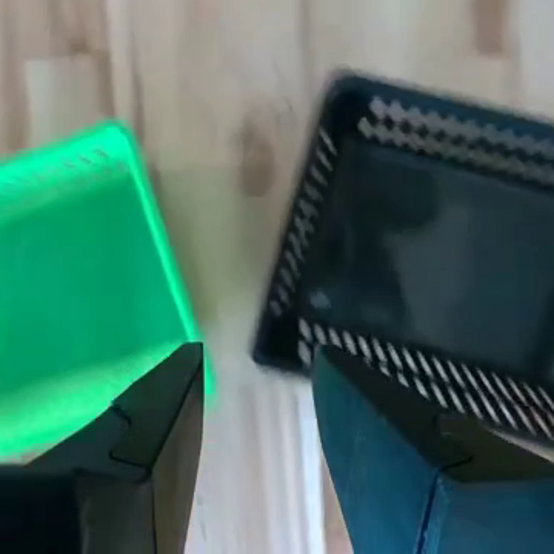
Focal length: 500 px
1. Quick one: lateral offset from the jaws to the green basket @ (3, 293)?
124 mm to the left.
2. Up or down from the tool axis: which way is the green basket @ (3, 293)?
Down.
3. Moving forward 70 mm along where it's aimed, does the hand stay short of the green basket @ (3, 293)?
Yes.
